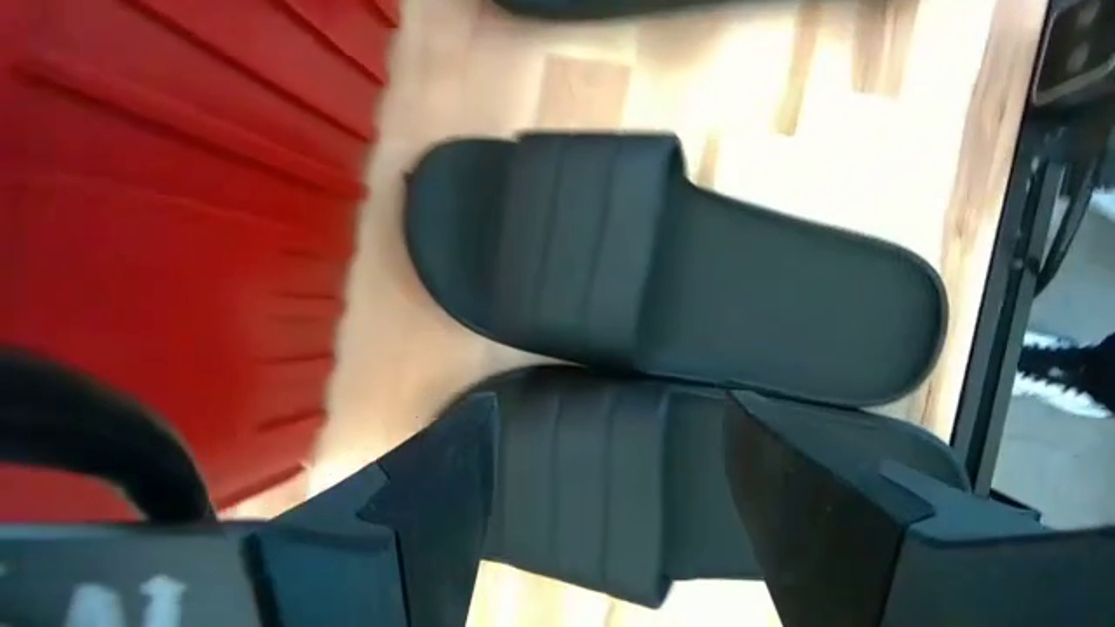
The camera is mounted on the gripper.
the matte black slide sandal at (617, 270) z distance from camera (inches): 9.6
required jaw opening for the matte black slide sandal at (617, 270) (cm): 9.0
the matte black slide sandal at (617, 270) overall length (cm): 26.3
